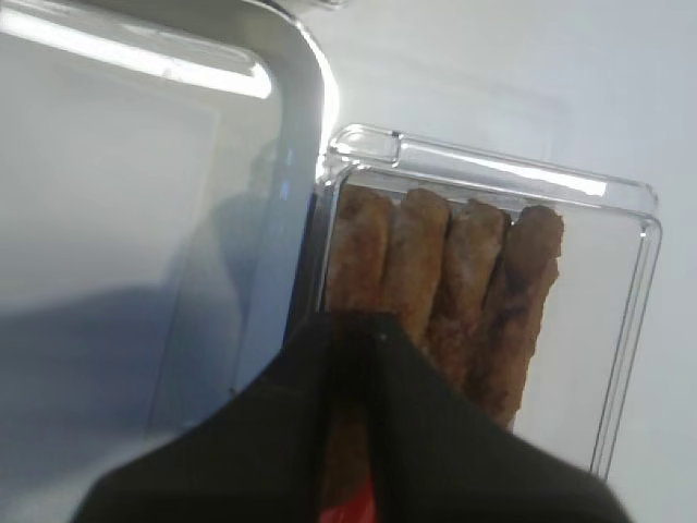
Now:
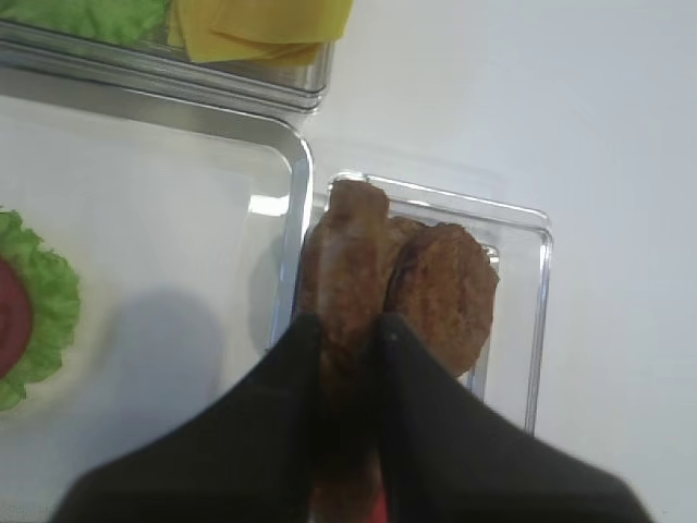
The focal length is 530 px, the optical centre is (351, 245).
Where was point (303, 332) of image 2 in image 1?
on the gripper
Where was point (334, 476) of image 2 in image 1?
moved
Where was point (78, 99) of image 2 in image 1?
out of view
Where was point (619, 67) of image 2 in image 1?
out of view
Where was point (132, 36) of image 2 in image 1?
out of view
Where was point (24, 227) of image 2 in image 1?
out of view
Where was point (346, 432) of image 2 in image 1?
moved
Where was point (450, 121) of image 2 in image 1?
[527, 28]
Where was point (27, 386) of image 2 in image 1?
out of view
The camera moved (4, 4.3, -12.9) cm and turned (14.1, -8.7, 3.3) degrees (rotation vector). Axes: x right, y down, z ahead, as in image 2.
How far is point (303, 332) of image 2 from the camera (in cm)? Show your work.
Match in image 1: it moves with the camera, so can't triangulate
Estimated depth ≈ 10.5 cm
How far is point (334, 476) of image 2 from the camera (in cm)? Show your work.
Match in image 1: it moved, so can't triangulate
Estimated depth ≈ 10.9 cm
